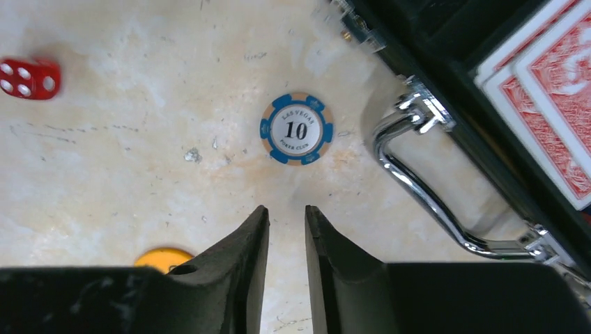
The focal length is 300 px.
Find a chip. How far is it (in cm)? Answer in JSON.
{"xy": [296, 122], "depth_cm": 16.5}
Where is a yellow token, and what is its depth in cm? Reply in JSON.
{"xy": [165, 257], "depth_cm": 18.4}
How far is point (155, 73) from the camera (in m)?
0.16
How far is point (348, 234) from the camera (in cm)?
18.6
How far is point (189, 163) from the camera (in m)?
0.17
